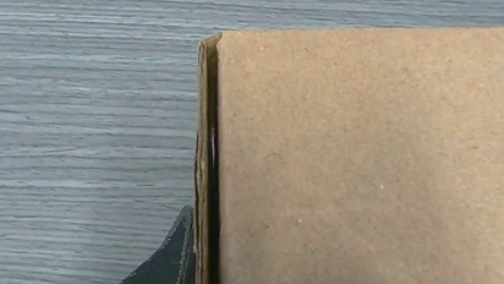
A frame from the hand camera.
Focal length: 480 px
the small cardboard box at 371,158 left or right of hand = Right.
